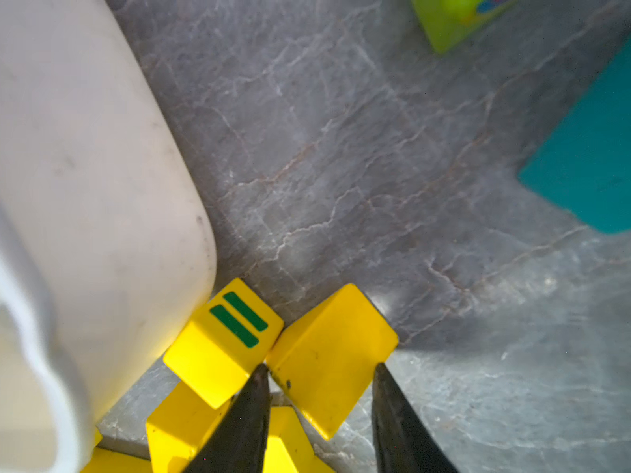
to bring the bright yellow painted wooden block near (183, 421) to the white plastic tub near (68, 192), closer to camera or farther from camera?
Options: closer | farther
closer
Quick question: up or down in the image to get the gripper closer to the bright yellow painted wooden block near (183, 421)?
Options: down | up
down
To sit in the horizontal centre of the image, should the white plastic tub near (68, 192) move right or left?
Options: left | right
right
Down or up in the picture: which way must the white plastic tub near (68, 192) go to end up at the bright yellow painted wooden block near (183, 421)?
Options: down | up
down
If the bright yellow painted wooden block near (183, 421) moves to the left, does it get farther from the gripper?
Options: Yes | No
Yes
